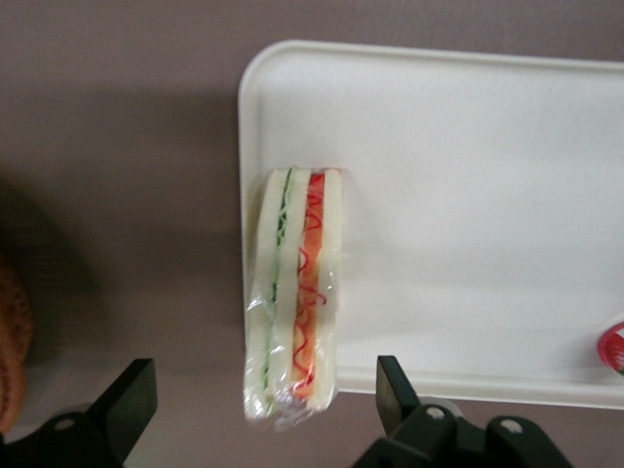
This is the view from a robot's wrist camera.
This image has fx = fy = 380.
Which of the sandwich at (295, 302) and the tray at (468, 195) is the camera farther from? The tray
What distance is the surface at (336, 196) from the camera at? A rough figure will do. 236 mm
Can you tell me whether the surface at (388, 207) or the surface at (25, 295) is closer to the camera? The surface at (388, 207)
